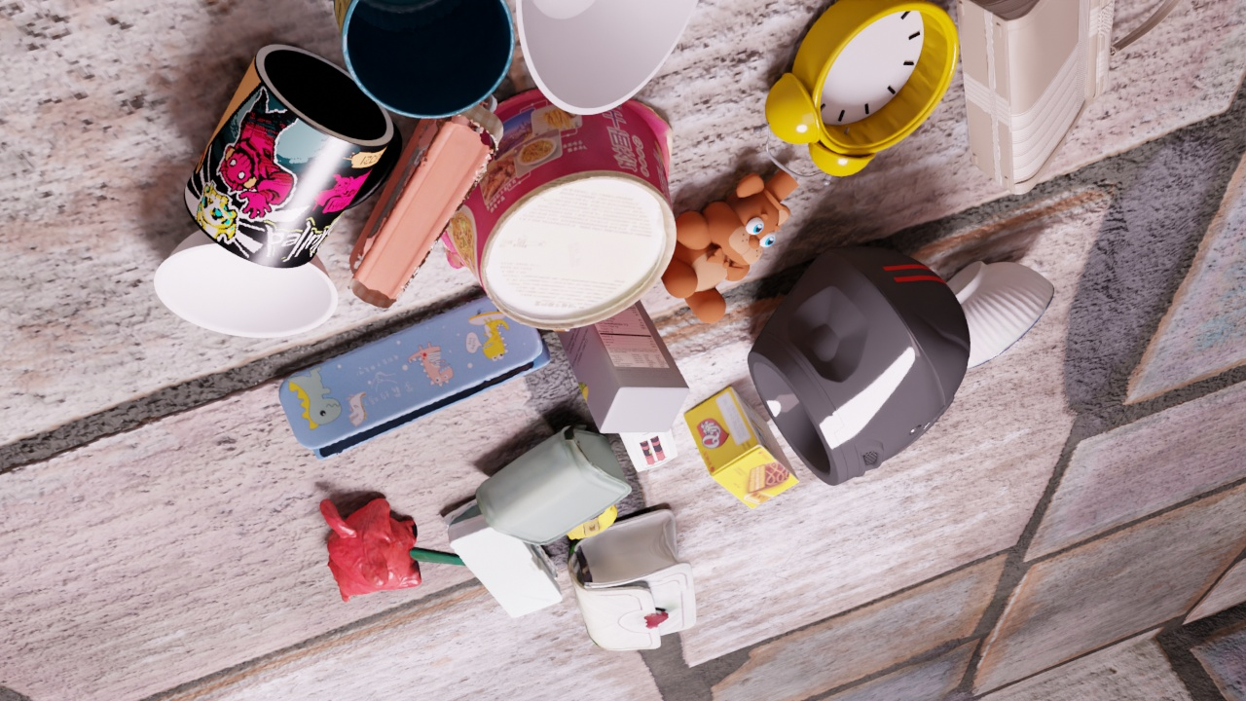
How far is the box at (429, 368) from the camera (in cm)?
73.0
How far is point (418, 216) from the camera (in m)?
0.552
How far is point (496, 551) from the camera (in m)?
0.934
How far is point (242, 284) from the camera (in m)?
0.568
